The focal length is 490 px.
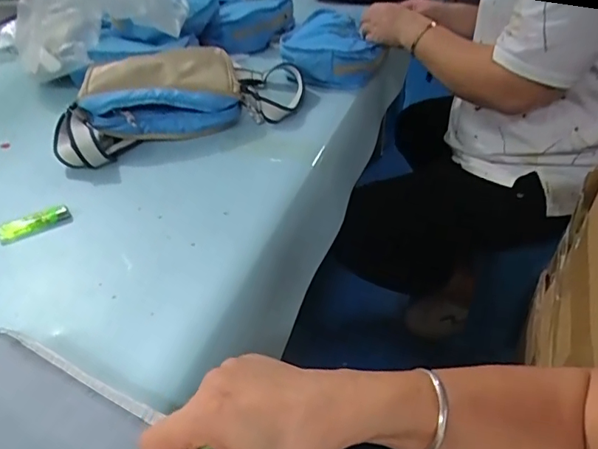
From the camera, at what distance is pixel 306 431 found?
0.269 metres

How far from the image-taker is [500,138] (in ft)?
2.683

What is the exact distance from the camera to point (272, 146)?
0.659 metres

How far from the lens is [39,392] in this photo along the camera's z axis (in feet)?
1.168

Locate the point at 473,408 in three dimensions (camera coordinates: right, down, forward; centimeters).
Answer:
(11.2, 11.8, 31.5)

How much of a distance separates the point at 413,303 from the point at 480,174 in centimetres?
36.8

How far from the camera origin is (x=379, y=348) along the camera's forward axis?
3.914 ft

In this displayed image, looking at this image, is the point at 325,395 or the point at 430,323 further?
the point at 430,323

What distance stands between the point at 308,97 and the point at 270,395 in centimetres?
56.9

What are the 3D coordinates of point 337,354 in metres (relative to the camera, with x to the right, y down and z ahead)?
(0.091, 0.309, 1.171)

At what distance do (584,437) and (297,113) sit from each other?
524 millimetres

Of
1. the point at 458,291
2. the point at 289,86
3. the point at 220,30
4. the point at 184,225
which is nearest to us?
the point at 184,225

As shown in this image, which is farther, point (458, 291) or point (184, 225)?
point (458, 291)

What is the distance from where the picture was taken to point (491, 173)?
83.8 centimetres

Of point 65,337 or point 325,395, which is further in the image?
point 65,337

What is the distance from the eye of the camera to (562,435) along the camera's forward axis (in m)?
0.320

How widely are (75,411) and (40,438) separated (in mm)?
26

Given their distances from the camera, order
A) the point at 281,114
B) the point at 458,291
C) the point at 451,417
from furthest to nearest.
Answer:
the point at 458,291, the point at 281,114, the point at 451,417

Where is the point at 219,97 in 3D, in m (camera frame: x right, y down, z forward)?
(-0.108, -0.174, 0.671)

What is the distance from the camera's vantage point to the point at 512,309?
104.2 centimetres

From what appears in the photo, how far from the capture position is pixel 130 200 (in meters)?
0.595

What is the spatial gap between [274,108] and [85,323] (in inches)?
15.16

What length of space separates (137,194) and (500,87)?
1.612ft
